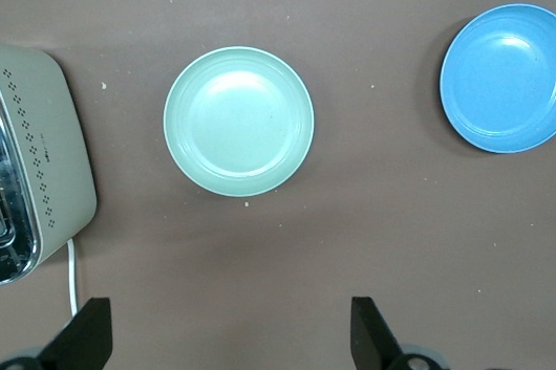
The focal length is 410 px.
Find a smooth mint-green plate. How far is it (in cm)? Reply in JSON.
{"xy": [239, 108], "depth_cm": 55.3}
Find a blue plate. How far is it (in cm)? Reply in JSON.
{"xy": [512, 69], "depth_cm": 54.9}
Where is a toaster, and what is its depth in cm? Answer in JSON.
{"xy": [8, 89], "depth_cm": 39.4}
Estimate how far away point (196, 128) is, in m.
0.554
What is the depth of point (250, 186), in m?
0.560
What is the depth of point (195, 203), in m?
0.576
